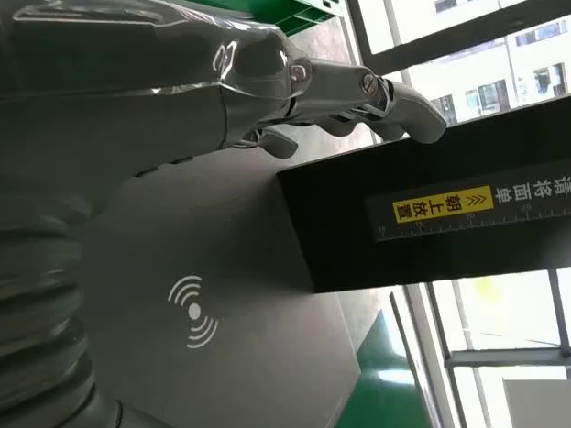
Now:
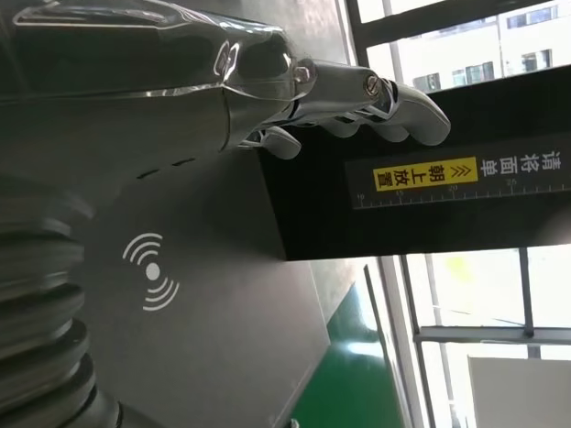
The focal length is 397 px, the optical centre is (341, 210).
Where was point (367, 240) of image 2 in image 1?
[391, 270]
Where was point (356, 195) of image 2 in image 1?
[377, 228]
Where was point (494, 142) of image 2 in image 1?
[505, 171]
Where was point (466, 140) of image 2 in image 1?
[478, 170]
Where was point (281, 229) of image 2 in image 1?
[308, 263]
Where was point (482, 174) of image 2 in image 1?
[497, 201]
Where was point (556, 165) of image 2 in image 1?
[568, 189]
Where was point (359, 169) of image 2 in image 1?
[379, 203]
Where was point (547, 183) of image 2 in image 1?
[561, 207]
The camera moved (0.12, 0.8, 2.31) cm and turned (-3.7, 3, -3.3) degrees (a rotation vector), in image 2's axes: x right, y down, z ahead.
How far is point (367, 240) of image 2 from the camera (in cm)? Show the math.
Same point in image 1: (391, 270)
Lens distortion: small
Corrected for the turn = (391, 270) rotated by (3.7, -3, 3.3) degrees = (367, 246)
Parallax in y = 246 − 240 = 6 px, too small to triangulate
Depth ≈ 43.0 cm
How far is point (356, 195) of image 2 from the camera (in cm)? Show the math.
Same point in image 1: (377, 228)
Lens distortion: small
Corrected for the turn = (377, 228) rotated by (3.7, -3, 3.3) degrees = (356, 204)
Parallax in y = 204 − 195 = 9 px, too small to triangulate
Depth ≈ 41.5 cm
